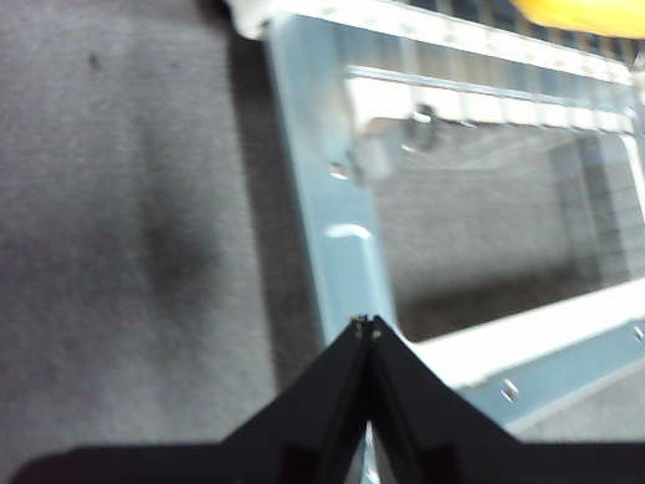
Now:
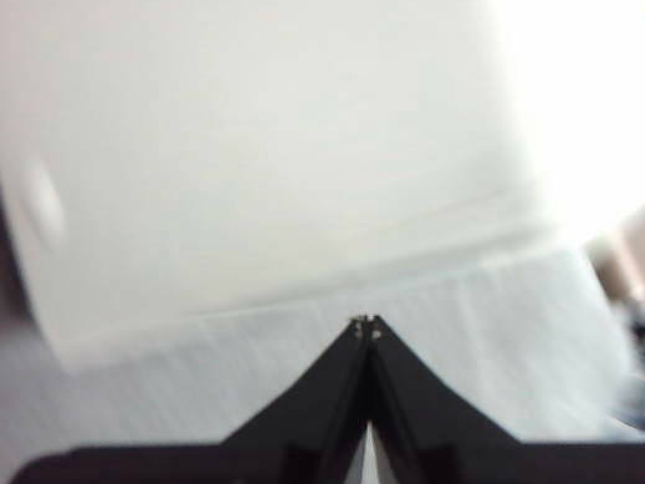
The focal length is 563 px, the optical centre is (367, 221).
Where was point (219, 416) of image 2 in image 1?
[389, 190]
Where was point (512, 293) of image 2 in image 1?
out of view
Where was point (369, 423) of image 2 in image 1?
on the gripper
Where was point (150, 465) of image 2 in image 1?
on the gripper
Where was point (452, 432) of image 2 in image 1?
on the gripper
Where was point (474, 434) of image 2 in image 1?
on the gripper
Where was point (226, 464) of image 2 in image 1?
on the gripper
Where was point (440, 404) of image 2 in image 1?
on the gripper
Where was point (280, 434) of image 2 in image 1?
on the gripper
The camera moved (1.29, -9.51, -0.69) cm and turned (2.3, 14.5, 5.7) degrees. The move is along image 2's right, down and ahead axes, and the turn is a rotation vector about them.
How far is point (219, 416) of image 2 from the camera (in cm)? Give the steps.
Match in image 1: (389, 190)
Lens distortion: small
Without the rotation = (389, 190) rotated by (-2.3, -14.5, -5.7) degrees = (243, 217)
Parallax in y = 217 - 416 = -199 px
Pixels from centre = 217 - 221 = -4 px
Depth = (focal length * move down - pixels from centre * move ahead) / parallax = (563 * (-9.51) - (-4) * (-0.69)) / (-199) = (-5354.13 - 2.76) / (-199) = -5356.89 / (-199) = 26.9 cm
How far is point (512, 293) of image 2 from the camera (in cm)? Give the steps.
Match in image 1: out of view, so can't triangulate
Estimated depth ≈ 59.3 cm
